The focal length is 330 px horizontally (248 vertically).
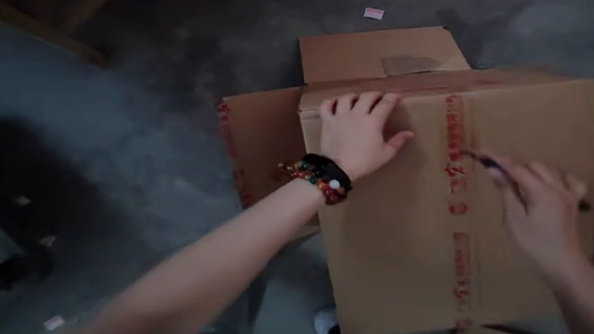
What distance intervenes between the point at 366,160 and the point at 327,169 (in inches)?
1.76

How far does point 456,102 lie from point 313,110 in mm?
175

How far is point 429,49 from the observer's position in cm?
64.5

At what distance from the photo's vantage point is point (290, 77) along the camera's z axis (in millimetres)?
760

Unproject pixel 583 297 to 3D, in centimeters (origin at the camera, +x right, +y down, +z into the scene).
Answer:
(21.8, 12.7, 27.5)

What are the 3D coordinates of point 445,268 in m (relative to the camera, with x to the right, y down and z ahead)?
(0.215, 0.185, 0.522)

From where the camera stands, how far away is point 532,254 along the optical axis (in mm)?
305

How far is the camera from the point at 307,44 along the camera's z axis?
2.297 feet

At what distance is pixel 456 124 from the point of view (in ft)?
1.271

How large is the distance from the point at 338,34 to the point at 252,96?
0.296 metres

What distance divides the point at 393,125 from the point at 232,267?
23.8cm

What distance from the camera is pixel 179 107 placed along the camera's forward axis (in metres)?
0.793

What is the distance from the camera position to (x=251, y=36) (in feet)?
2.353

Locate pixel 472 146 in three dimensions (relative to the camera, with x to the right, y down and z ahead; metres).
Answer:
(0.219, -0.032, 0.399)

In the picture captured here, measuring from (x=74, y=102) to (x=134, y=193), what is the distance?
0.332 m

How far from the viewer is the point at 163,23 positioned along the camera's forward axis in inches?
27.96

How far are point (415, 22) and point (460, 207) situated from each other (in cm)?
56.7

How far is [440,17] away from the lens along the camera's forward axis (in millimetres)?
674
